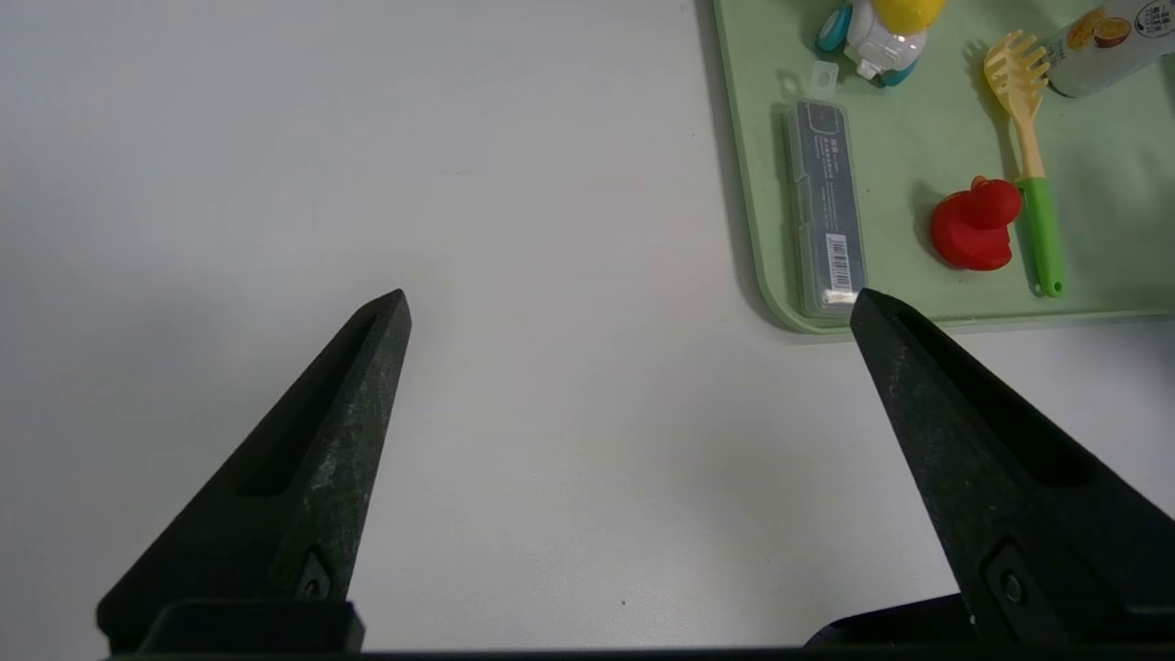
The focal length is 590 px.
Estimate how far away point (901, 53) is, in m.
0.341
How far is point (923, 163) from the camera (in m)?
0.365
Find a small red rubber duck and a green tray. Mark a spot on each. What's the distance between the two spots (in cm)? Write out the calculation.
Small red rubber duck: at (973, 218), depth ~ 33.5 cm
Green tray: at (928, 127), depth ~ 37.2 cm
Gap across the image ~ 6.5 cm
Depth gap = 37.2 - 33.5 = 3.7 cm
Distance = sqrt(gap across the image**2 + depth gap**2) = sqrt(6.5**2 + 3.7**2) = 7.5 cm
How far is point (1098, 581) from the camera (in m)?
0.065
